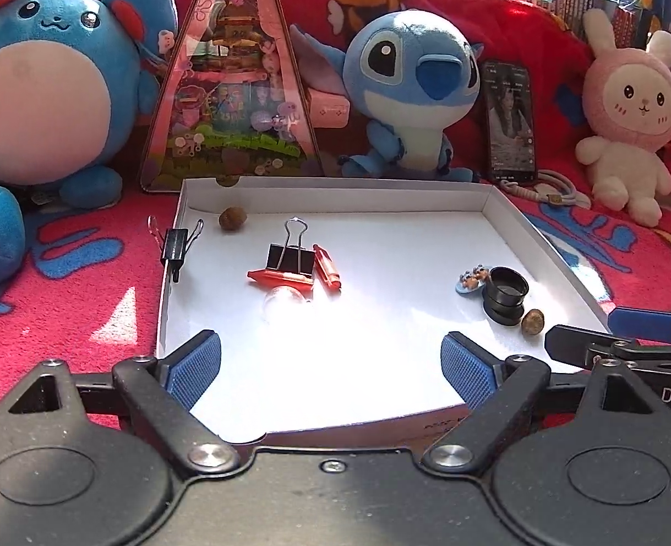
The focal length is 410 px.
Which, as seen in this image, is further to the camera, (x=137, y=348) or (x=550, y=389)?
(x=137, y=348)

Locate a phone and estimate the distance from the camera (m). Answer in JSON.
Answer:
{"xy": [511, 121], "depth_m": 0.473}

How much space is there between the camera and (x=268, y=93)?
340 mm

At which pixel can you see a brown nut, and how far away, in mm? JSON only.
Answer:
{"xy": [233, 219], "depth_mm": 319}

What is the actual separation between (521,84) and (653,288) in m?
0.31

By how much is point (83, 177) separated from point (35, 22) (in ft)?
0.48

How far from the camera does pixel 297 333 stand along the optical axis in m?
0.26

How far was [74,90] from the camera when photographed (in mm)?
251

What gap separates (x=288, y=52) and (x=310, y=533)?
1.136 feet

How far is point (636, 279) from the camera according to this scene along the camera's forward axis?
14.05 inches

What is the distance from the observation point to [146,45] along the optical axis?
0.978 ft

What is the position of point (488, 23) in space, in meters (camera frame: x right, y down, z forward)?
(0.197, -0.312, 0.425)

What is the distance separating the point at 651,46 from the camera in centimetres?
41.7

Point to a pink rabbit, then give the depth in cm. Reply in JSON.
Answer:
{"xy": [633, 110], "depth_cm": 42.0}

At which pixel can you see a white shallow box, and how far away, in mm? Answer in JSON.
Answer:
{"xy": [545, 242], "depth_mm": 325}

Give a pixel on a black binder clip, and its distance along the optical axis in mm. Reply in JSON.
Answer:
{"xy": [289, 256], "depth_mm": 292}

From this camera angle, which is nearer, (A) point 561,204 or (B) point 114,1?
(B) point 114,1

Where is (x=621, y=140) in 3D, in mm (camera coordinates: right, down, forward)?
(408, -178, 458)

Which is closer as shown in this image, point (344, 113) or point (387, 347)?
point (387, 347)

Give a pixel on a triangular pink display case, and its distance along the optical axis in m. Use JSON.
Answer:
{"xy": [234, 82], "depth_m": 0.327}

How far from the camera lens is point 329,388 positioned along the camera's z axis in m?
0.23

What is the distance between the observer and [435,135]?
0.40m

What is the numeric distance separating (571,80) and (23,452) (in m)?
0.67
